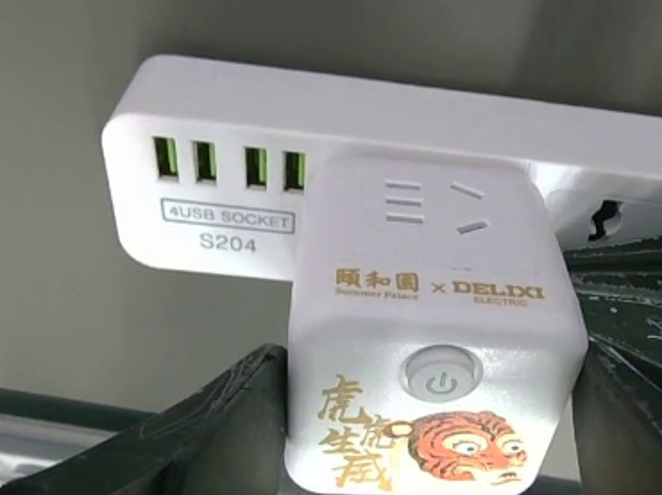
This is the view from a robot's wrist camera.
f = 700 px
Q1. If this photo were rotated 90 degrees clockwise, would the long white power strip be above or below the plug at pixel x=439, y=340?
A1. above

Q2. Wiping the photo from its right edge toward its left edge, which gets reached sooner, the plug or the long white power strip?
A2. the plug

